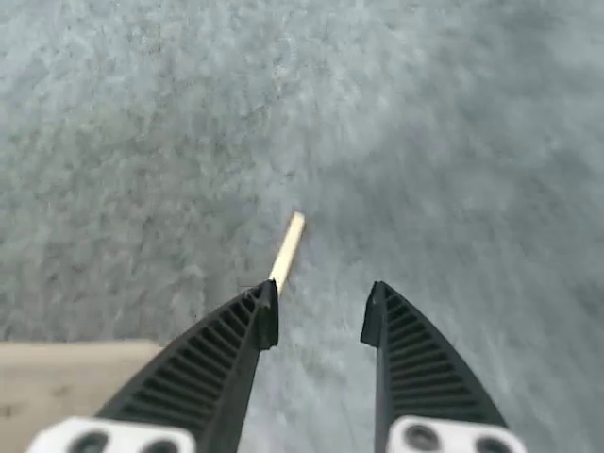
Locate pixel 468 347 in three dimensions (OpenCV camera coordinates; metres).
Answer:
(0.057, 0.043, 0.154)

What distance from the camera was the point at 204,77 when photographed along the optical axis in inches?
7.73

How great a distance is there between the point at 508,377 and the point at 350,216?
81 millimetres

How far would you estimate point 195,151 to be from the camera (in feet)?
0.629

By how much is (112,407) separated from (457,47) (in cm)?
16.9

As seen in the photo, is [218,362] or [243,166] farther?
[243,166]

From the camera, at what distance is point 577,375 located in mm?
145

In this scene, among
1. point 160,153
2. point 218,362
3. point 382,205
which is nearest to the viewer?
point 218,362

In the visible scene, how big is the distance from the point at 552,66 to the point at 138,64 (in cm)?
18.1

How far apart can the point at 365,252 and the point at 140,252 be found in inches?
3.97

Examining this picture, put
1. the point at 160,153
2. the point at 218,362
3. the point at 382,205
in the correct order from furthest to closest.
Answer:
the point at 160,153, the point at 382,205, the point at 218,362

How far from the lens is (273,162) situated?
7.17 inches

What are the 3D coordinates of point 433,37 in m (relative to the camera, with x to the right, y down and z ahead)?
(0.050, -0.078, 0.174)

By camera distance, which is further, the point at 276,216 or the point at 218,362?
the point at 276,216

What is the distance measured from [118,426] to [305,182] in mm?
120

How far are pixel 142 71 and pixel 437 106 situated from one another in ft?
0.452

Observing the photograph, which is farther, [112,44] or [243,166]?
[112,44]

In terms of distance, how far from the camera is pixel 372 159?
0.566ft

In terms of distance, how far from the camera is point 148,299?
18.8cm

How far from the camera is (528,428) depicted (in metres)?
0.147

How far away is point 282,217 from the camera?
0.178 metres

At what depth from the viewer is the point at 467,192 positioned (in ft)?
0.531

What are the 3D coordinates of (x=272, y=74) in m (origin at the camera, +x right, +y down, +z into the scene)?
(-0.017, -0.068, 0.189)
